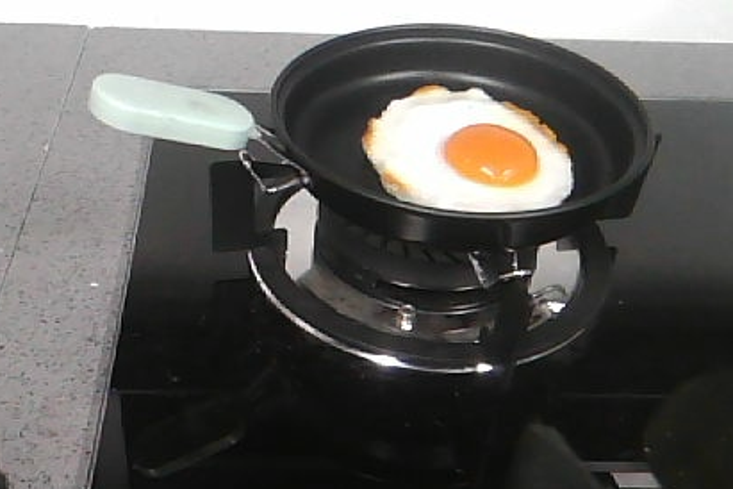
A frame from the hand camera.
Q: How far off is the egg at [464, 150] from the pale green handle at [143, 106] (m)? Leave out the unit.
A: 0.142
Q: What's the overall length of the pale green handle (m)? Leave out the unit.
A: 0.065
Q: Of the black frying pan and the pale green handle, which one is farther from the camera?
A: black frying pan
